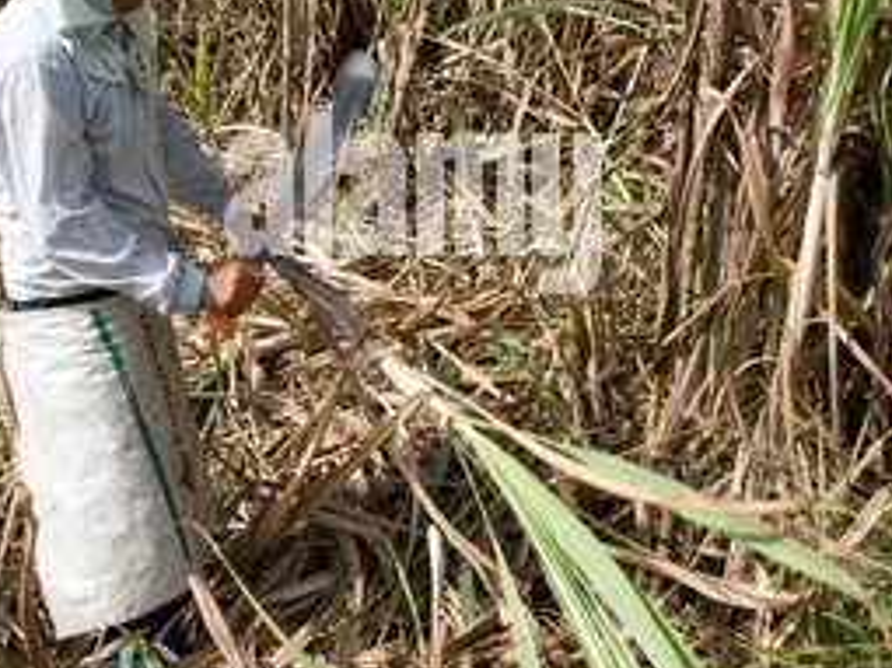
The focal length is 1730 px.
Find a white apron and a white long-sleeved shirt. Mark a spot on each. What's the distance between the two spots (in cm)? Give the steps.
White apron: at (106, 459), depth ≈ 327.8 cm
White long-sleeved shirt: at (82, 169), depth ≈ 313.8 cm
Difference across the image ≈ 54.4 cm
Depth difference = 327.8 - 313.8 = 14.0 cm
Total distance = √(difference across the image² + depth difference²) = √(54.4² + 14.0²) = 56.2 cm
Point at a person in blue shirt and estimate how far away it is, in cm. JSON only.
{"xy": [103, 257], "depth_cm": 314.5}
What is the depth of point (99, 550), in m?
3.286
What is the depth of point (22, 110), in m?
3.063
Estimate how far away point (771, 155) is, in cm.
293.9
